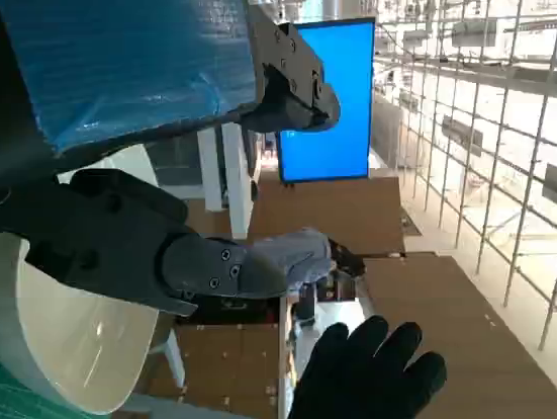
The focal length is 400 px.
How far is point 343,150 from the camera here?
129.7 cm

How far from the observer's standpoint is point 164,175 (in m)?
1.194

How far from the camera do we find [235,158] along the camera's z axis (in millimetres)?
1079

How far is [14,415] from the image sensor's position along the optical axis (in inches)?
10.52

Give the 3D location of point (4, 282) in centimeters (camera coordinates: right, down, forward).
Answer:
(-15.3, 4.1, 21.6)

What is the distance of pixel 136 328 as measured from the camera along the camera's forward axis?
1.203 ft

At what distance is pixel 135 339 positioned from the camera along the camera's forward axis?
1.182 ft

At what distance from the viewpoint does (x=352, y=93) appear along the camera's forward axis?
1215 millimetres

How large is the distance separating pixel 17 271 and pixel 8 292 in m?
0.012

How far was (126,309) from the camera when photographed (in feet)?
1.230

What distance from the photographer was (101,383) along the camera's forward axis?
317 millimetres

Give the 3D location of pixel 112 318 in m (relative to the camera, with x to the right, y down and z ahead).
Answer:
(-0.156, 0.102, 0.369)

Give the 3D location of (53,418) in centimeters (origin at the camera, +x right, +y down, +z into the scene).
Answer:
(-17.9, 16.6, 31.0)
